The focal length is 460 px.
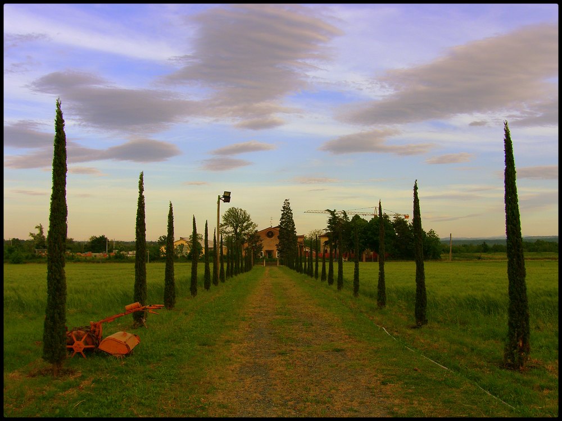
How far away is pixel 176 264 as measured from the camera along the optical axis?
3113 inches

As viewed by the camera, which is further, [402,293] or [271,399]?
[402,293]

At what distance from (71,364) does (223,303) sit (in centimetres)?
1289

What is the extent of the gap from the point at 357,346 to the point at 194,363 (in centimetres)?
436

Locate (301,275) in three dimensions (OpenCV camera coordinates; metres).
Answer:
(2.47, 7.90, 54.91)

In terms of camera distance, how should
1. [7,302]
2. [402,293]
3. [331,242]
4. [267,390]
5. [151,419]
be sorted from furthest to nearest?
[331,242]
[402,293]
[7,302]
[267,390]
[151,419]

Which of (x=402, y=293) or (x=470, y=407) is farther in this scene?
(x=402, y=293)

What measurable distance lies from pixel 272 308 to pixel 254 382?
12.2 m

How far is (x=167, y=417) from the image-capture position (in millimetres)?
6668

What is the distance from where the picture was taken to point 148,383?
8.31 metres

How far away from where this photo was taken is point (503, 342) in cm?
1281

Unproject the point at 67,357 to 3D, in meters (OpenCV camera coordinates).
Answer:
(-4.73, 3.26, 10.06)

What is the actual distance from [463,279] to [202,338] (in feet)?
86.9

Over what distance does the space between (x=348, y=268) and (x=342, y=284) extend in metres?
28.6

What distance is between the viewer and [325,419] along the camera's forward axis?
21.5 ft

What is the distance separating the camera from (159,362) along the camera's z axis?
1000 cm

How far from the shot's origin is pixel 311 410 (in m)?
6.94

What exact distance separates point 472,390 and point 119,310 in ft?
51.0

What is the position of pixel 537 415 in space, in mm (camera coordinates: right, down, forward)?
(3883, 3100, 6891)

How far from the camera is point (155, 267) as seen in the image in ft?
205

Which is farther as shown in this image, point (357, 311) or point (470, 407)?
point (357, 311)

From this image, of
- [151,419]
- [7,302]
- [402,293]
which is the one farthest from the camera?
[402,293]

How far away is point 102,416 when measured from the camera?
22.0ft
